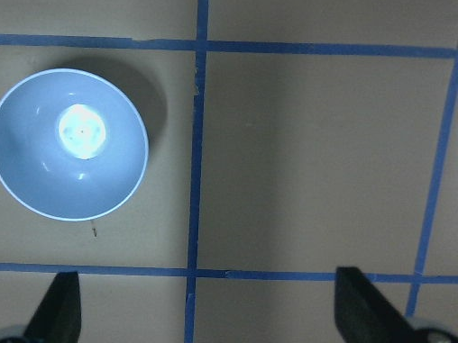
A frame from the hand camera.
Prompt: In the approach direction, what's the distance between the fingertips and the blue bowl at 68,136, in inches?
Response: I'd say 10 inches.

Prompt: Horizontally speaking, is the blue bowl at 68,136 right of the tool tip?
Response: No.

